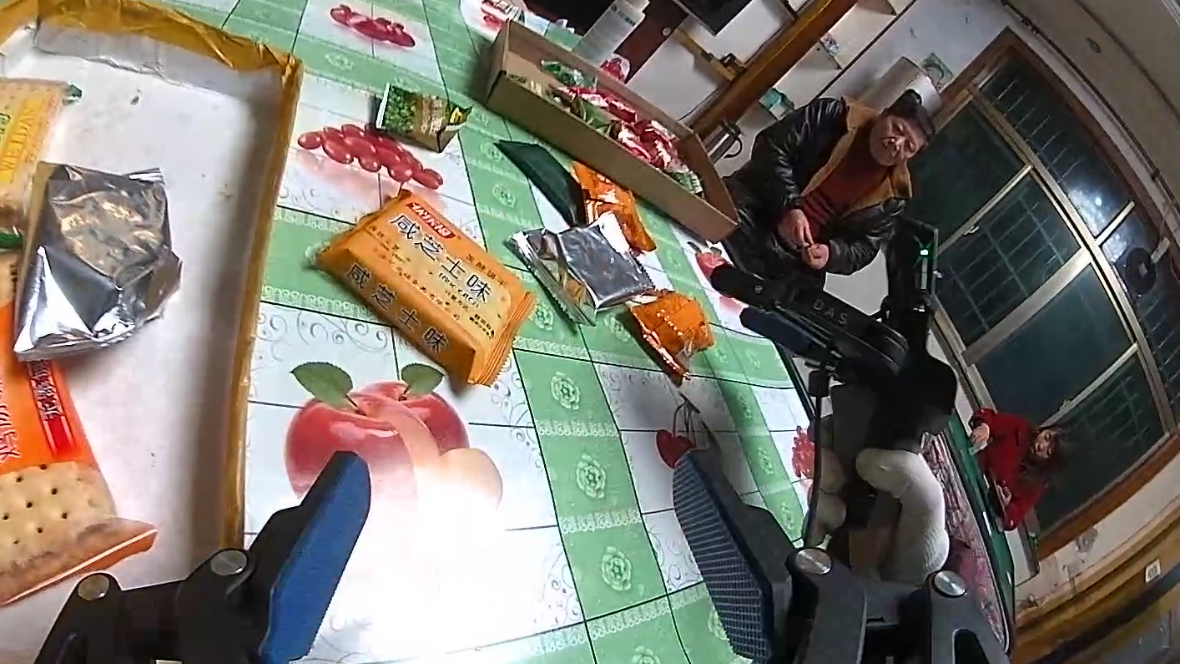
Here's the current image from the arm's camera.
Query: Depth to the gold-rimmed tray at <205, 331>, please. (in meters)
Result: 0.169 m
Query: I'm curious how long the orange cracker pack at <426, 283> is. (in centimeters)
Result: 9.5 cm
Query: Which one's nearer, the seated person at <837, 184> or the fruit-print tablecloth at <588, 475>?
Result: The fruit-print tablecloth
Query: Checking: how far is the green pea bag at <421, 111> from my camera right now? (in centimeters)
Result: 32.0 cm
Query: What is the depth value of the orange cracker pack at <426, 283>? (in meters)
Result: 0.231 m
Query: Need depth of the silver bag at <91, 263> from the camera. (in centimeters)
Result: 12.1 cm
